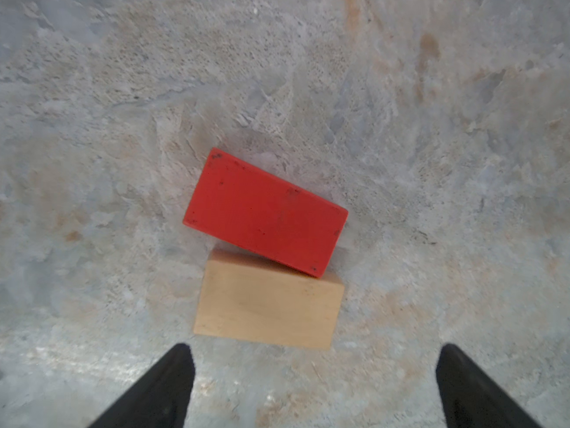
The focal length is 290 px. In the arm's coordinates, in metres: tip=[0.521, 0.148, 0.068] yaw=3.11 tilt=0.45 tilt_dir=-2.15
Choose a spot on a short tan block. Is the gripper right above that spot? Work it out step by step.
Short tan block: pixel (262, 303)
Spot straight below the gripper: (301, 310)
Offset right in the picture: about -0.016 m
Offset up in the picture: about 0.004 m
Picture right, in the arm's axes = (cos(yaw), sin(yaw)) = (cos(3.11), sin(3.11)) = (-1.000, 0.032)
Picture up, in the arm's axes = (-sin(yaw), cos(yaw)) = (-0.032, -1.000)
Move = offset right * picture right + offset up * picture up = -0.016 * (-1.000, 0.032) + 0.004 * (-0.032, -1.000) = (0.016, -0.005) m
Target = tip + move = (0.521, 0.148) + (0.016, -0.005) = (0.537, 0.143) m
Distance to move = sqrt(0.016^2 + (-0.005)^2) = 0.017 m
Lined up (within 0.02 m)? 0.017 < 0.02, so yes
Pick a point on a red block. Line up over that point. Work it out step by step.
Red block: pixel (247, 206)
Spot straight below the gripper: (301, 310)
Offset right in the picture: about -0.021 m
Offset up in the picture: about 0.043 m
Picture right, in the arm's axes = (cos(yaw), sin(yaw)) = (cos(3.11), sin(3.11)) = (-1.000, 0.032)
Picture up, in the arm's axes = (-sin(yaw), cos(yaw)) = (-0.032, -1.000)
Move = offset right * picture right + offset up * picture up = -0.021 * (-1.000, 0.032) + 0.043 * (-0.032, -1.000) = (0.020, -0.044) m
Target = tip + move = (0.521, 0.148) + (0.020, -0.044) = (0.541, 0.104) m
Distance to move = sqrt(0.020^2 + (-0.044)^2) = 0.048 m
Lined up already (within 0.02 m)? 0.048 >= 0.02, so no
